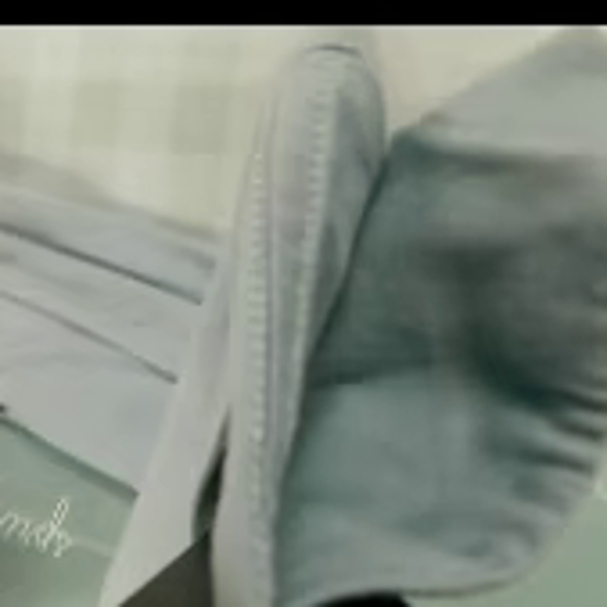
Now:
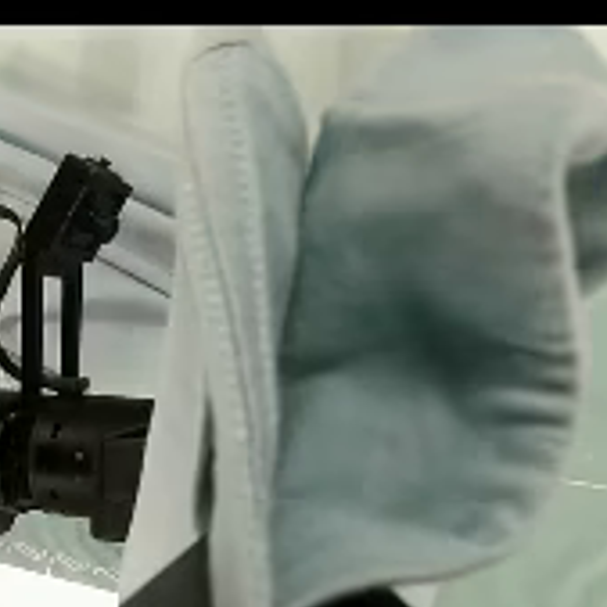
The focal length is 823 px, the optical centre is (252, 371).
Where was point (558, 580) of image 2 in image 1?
out of view
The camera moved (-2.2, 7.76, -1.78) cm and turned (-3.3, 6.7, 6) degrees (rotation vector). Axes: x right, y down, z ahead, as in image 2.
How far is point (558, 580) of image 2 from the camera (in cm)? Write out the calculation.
Match in image 1: out of view, so can't triangulate
Depth by eye ≈ 43.2 cm
